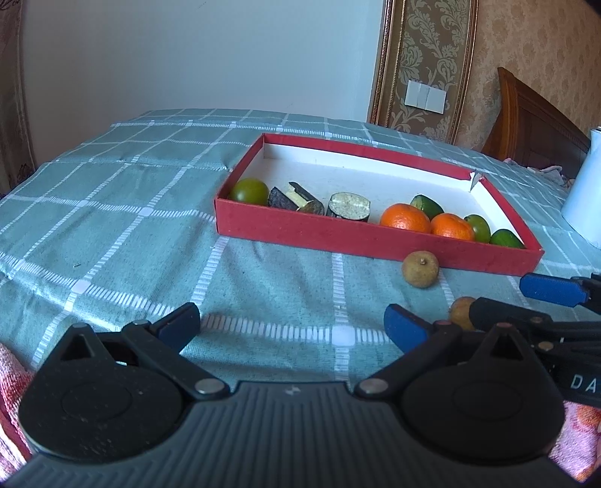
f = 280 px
**Length of the straight line joining the surface at (x=151, y=239) and the bench at (x=113, y=233)? I need it in inches. Use a full sentence.**
The 3D distance between the surface at (x=151, y=239) and the bench at (x=113, y=233) comes to 1.7 in.

**Length of the straight line joining the surface at (x=419, y=27) and the surface at (x=89, y=300)? I need it in inches. Use a full sentence.**
The 3D distance between the surface at (x=419, y=27) and the surface at (x=89, y=300) comes to 41.0 in.

**Length of the straight line joining the surface at (x=388, y=408) and the surface at (x=462, y=207)? I need it in inches. Use a full sentence.**
The 3D distance between the surface at (x=388, y=408) and the surface at (x=462, y=207) comes to 13.2 in.

**Length of the straight line joining the surface at (x=178, y=224) and the surface at (x=479, y=34)? I need it in inches. Use a full sentence.**
The 3D distance between the surface at (x=178, y=224) and the surface at (x=479, y=34) comes to 50.0 in.

**For my depth test, please say which of the bench at (x=113, y=233) and the surface at (x=479, y=34) is the farther object. Use a full sentence.**
Of the two, the bench at (x=113, y=233) and the surface at (x=479, y=34), the farther is the surface at (x=479, y=34).

**Of the two, the surface at (x=388, y=408) and the surface at (x=462, y=207), which one is farther back? Use a full sentence.**
Out of the surface at (x=388, y=408) and the surface at (x=462, y=207), the one further from the camera is the surface at (x=462, y=207).

**in the picture how much farther away the surface at (x=419, y=27) is than the surface at (x=178, y=224)
I need it in inches. Use a full sentence.**
From the camera, the surface at (x=419, y=27) is more distant than the surface at (x=178, y=224) by 16.6 in.

**So which is further, the surface at (x=89, y=300) or the surface at (x=151, y=239)? Use a full sentence.**
In this photo, of the surface at (x=89, y=300) and the surface at (x=151, y=239), the more distant one is the surface at (x=151, y=239).

